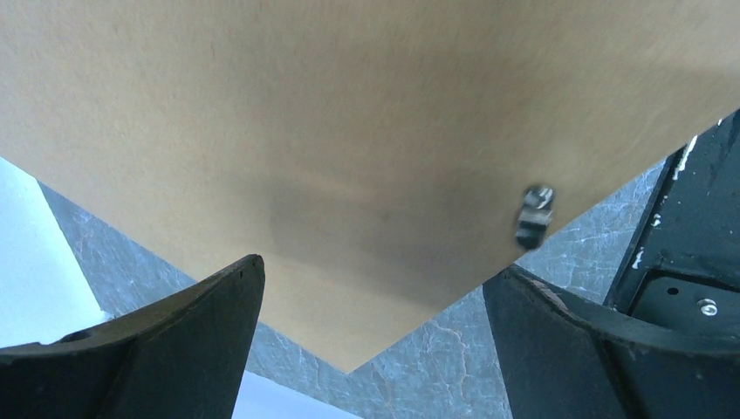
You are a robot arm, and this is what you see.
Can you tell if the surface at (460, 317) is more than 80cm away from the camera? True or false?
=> False
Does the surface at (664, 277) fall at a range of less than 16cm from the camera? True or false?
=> False
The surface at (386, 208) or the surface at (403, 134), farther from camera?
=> The surface at (386, 208)
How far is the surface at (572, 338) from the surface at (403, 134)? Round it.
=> About 7cm
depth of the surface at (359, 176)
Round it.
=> About 12cm
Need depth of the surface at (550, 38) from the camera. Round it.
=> About 8cm
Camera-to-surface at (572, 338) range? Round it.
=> About 8cm
